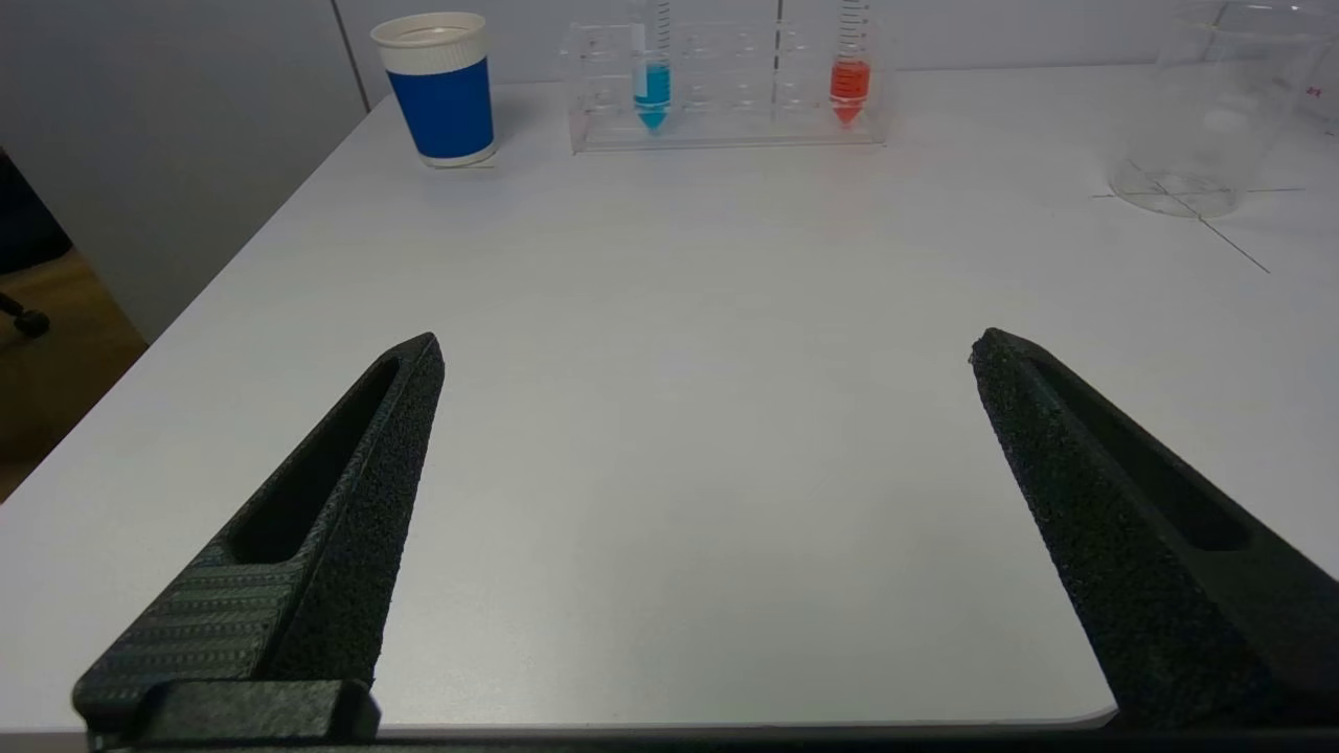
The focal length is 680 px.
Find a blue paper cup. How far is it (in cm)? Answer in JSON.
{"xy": [434, 45], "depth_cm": 45.1}
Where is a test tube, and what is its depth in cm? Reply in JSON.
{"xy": [649, 100], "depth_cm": 51.7}
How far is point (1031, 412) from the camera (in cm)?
10.3
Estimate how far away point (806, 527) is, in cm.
26.1
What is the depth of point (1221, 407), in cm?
30.2
